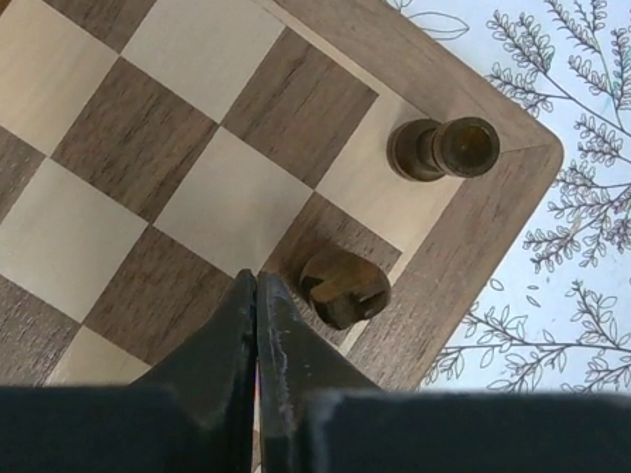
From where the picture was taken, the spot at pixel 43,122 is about 14.3 cm away.
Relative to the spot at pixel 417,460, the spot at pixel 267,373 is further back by 5.3 cm.
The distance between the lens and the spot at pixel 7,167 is 14.2 cm.
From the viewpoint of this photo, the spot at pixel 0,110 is 14.0 cm away.
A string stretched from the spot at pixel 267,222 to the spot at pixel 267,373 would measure 7.7 cm.
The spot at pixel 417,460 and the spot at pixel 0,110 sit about 14.2 cm from each other.
